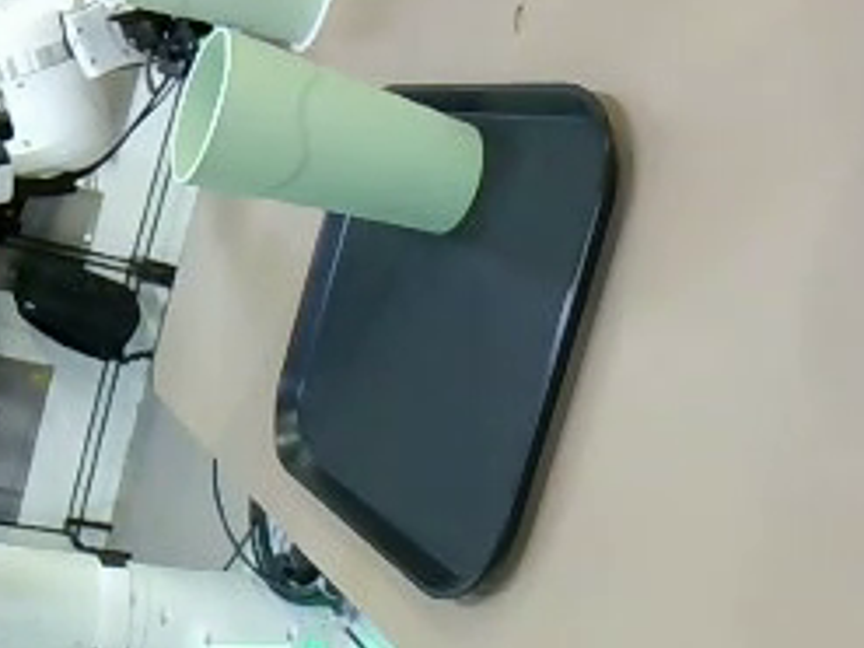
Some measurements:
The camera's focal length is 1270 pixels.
The length of the mint cup at [278, 124] is what?
A. 171 mm
B. 256 mm
C. 114 mm
D. 76 mm
A. 171 mm

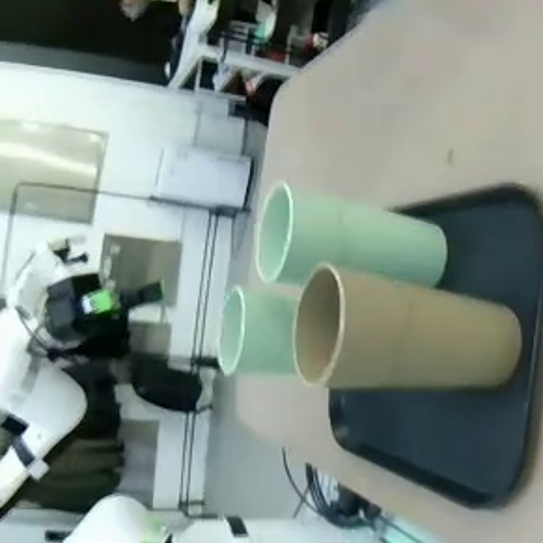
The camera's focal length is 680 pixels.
The length of the brown cup at [370, 333] is what?
A. 92 mm
B. 171 mm
B. 171 mm

